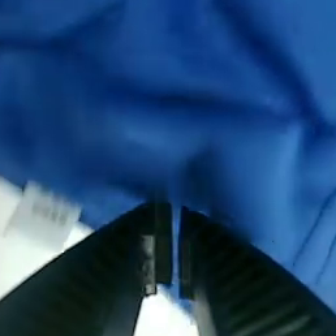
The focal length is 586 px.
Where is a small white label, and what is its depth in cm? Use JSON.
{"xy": [42, 211], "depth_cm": 15.5}
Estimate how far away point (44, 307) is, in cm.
9.7
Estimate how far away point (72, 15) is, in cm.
13.2
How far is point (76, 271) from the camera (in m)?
0.108
